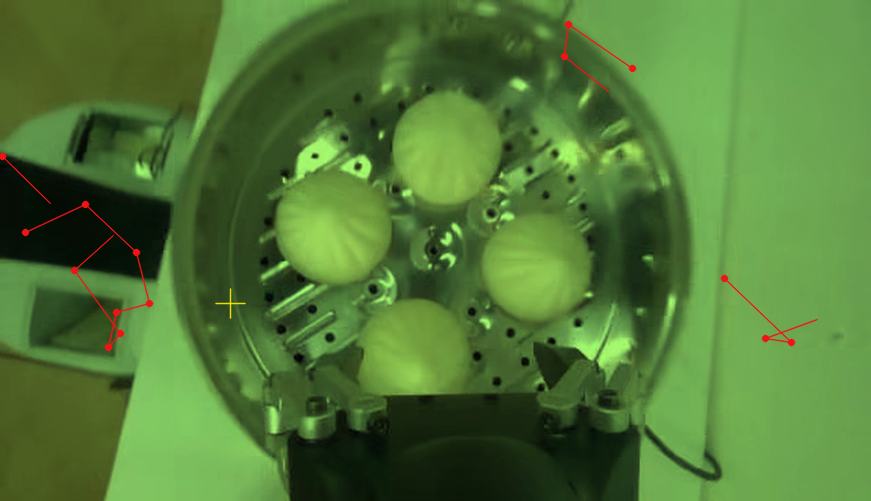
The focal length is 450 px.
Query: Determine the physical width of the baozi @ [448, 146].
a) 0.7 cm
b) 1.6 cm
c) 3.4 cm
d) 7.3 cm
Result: d) 7.3 cm
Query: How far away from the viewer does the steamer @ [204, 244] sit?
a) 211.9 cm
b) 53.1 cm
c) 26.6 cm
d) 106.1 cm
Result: c) 26.6 cm
